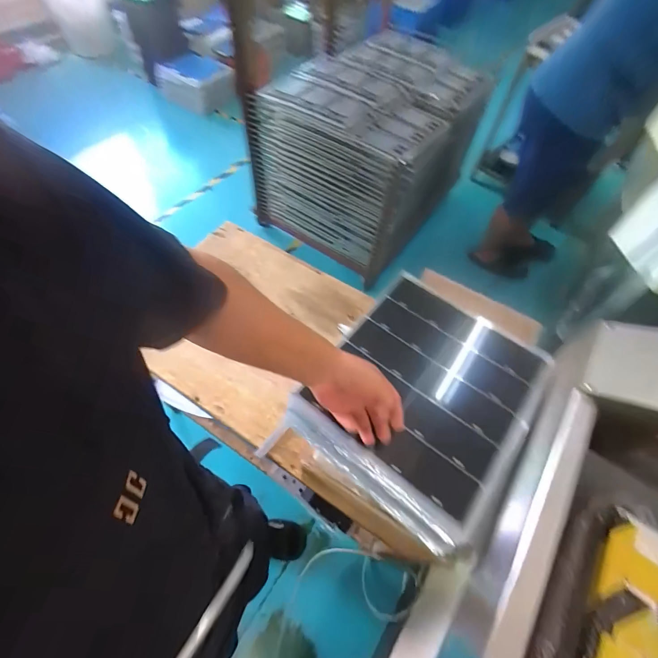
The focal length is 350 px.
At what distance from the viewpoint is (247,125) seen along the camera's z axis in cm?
137.7

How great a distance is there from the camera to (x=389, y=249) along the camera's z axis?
1439 mm

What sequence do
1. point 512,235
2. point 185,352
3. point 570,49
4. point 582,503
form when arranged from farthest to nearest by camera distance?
point 512,235, point 570,49, point 185,352, point 582,503

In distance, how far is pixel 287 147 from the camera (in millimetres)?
1346

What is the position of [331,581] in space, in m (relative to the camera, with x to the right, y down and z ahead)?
(0.006, 0.765, 1.048)

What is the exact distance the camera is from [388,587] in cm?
99.3

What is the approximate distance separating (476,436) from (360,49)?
5.294 feet

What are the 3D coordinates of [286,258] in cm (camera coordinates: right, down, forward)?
(-12.1, -20.1, 98.8)

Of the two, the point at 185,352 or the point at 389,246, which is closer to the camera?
the point at 185,352

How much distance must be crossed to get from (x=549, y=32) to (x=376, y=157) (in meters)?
1.322

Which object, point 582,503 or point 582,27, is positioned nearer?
point 582,503

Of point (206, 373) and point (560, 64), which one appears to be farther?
point (560, 64)

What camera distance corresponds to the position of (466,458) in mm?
513

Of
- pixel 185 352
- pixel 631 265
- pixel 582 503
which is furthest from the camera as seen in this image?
pixel 631 265

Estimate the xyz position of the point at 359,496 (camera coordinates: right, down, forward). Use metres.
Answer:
(0.046, 0.249, 0.515)

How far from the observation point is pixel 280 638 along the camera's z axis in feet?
3.343

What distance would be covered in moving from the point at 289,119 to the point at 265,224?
0.586 metres

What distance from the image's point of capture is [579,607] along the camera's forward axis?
1.311 ft

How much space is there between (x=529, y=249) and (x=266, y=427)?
5.337 feet

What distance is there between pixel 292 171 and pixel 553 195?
1.152 metres

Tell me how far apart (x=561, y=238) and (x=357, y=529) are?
1660 millimetres

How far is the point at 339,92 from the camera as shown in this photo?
126.8 cm

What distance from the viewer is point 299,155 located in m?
1.346
